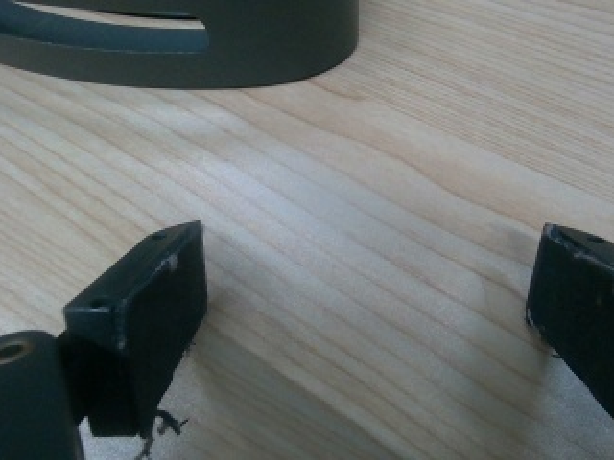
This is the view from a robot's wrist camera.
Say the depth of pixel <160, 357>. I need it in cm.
Somewhere near 8.0 cm.
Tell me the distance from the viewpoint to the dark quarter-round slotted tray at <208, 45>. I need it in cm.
Estimated at 16.2 cm.
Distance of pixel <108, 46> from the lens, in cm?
Its depth is about 16.7 cm.
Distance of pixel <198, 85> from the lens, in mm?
179 mm, roughly.
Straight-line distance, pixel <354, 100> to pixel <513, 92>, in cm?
I'd say 6.8 cm.
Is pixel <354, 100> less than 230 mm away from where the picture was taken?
yes
